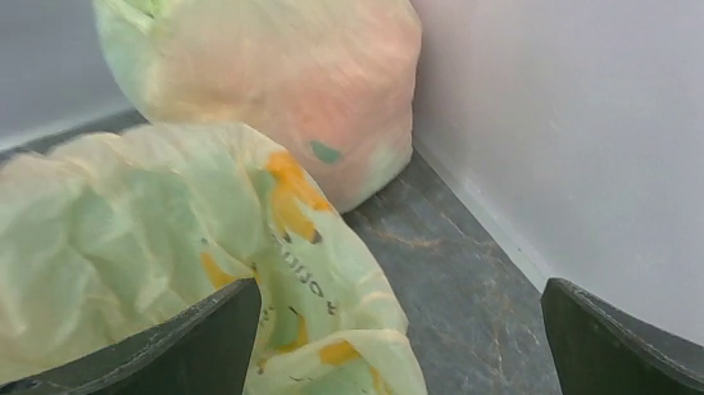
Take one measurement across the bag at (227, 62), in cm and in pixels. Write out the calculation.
Real size ~ 27.9 cm
Opposite edges: (108, 62), (416, 62)
Apparent size = 416 - 108 = 308 px
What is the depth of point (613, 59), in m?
0.389
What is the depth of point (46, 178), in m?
0.224
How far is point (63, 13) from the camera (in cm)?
53.9
